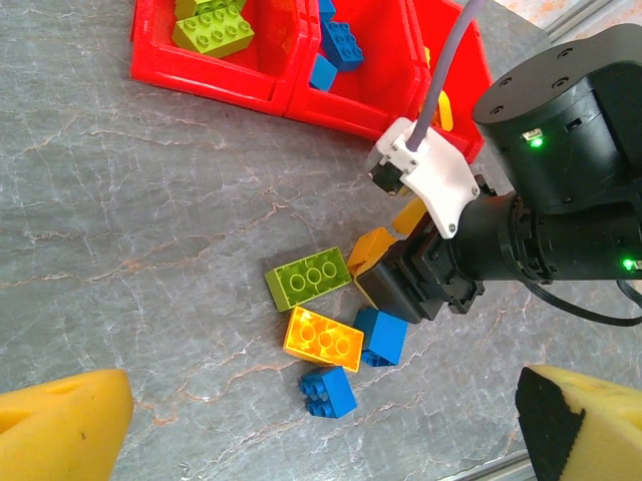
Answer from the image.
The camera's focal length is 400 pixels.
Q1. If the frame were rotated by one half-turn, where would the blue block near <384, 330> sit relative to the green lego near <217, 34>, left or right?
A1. left

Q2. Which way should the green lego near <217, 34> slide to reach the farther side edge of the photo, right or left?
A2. right

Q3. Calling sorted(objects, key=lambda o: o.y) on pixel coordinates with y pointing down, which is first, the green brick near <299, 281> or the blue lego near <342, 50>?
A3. the blue lego

